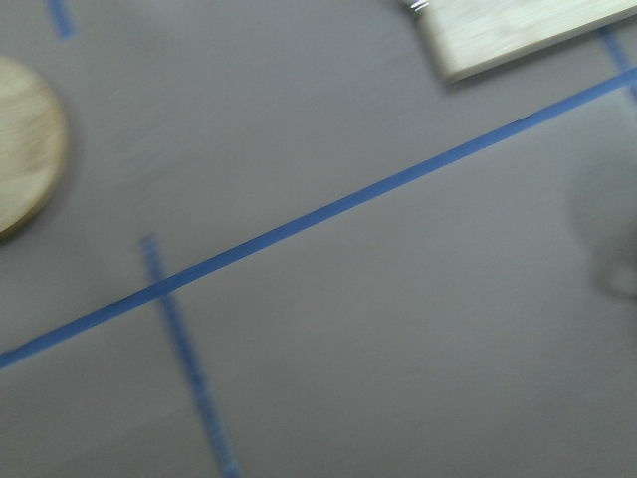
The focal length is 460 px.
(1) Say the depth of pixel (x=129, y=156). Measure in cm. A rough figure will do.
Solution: 34
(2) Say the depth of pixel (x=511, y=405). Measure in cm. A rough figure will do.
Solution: 33
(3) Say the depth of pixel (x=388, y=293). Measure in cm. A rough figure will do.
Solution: 34
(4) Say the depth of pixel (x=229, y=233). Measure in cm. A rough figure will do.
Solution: 34
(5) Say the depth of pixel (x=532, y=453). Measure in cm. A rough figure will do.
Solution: 33
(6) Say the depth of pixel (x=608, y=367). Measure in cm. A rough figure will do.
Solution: 34
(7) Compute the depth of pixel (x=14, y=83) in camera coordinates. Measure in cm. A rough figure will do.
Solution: 34
